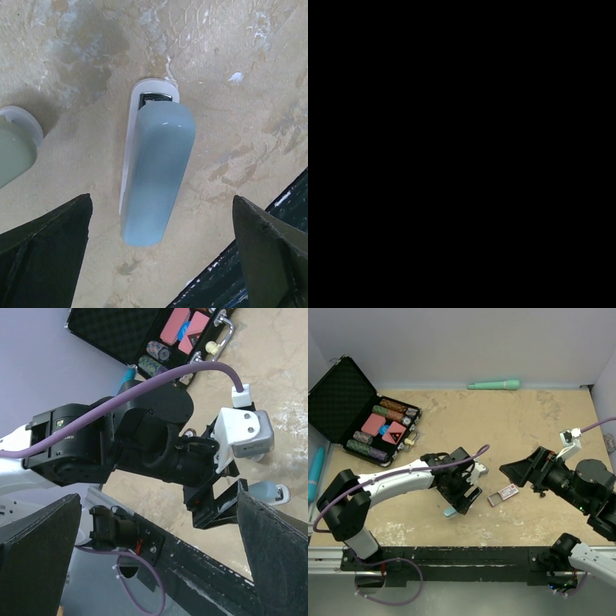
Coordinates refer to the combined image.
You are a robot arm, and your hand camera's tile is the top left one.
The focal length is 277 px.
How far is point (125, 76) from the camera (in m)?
0.164
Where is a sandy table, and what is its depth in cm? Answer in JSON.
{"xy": [260, 83], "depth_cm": 18.6}
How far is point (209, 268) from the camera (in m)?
0.268
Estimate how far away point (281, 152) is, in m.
0.221
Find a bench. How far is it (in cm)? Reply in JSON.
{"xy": [286, 77], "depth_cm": 18.9}
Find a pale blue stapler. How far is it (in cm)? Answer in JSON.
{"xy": [158, 167], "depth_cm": 13.8}
